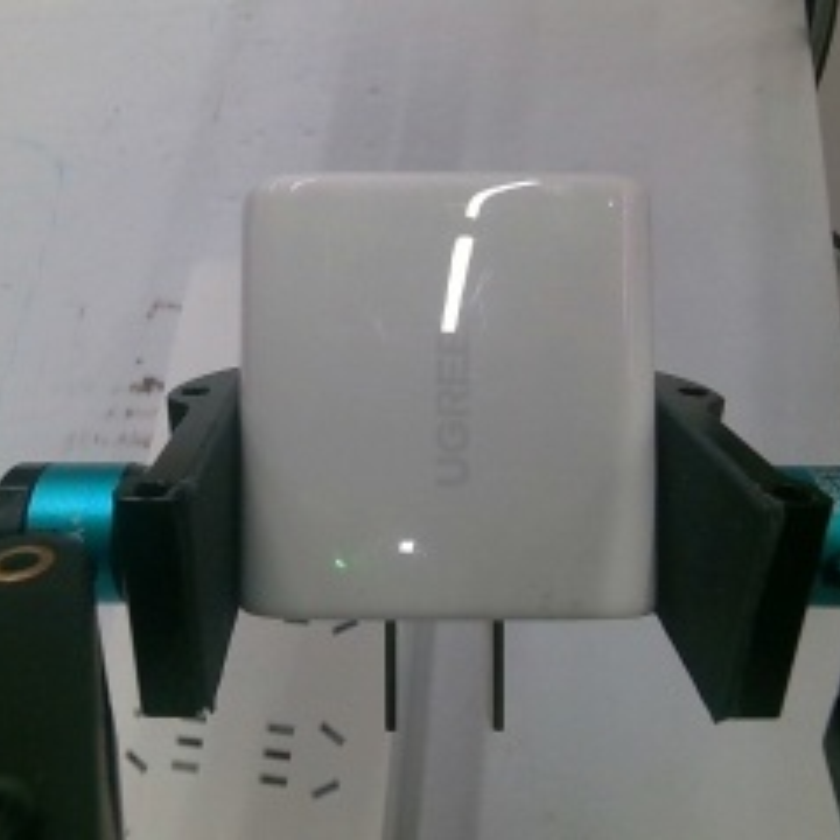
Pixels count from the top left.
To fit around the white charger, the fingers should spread 5 centimeters.
